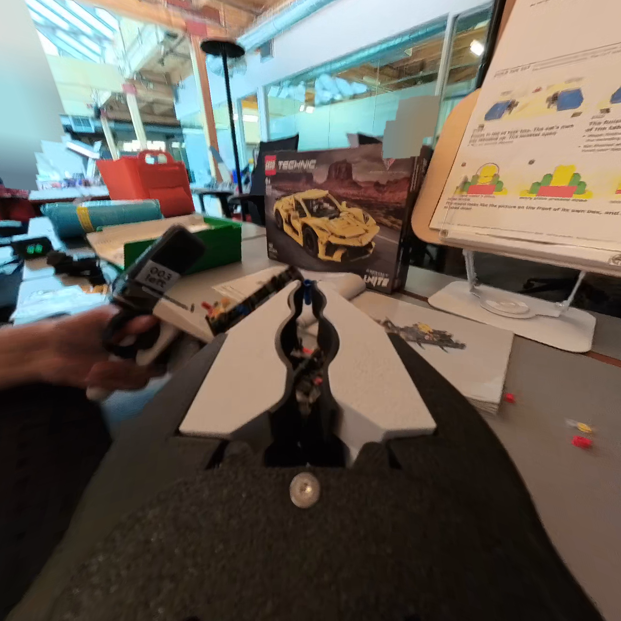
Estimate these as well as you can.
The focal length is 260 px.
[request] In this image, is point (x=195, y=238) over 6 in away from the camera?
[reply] yes
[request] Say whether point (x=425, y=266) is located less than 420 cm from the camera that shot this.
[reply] yes
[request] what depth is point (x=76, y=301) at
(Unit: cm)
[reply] 50.9 cm.
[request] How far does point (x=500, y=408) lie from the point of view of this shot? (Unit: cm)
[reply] Its depth is about 27.5 cm.
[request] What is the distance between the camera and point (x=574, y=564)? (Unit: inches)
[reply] 6.6 in from the camera.
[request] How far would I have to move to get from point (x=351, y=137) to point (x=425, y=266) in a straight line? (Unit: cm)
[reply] Approximately 120.8 cm.
